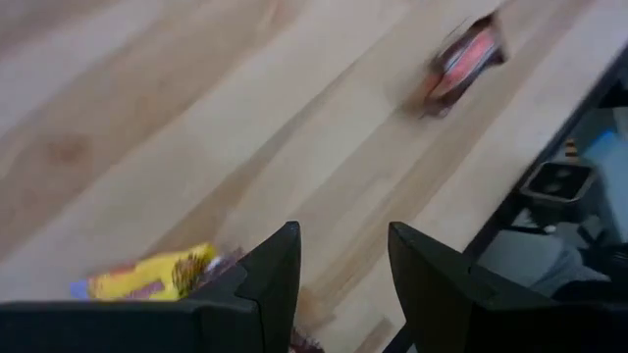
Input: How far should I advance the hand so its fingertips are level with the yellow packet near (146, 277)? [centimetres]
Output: 4.9
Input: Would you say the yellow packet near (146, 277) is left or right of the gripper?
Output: left
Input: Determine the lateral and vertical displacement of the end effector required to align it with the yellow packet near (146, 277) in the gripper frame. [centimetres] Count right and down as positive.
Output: -10.4, 5.5
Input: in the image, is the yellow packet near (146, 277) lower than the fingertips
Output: yes
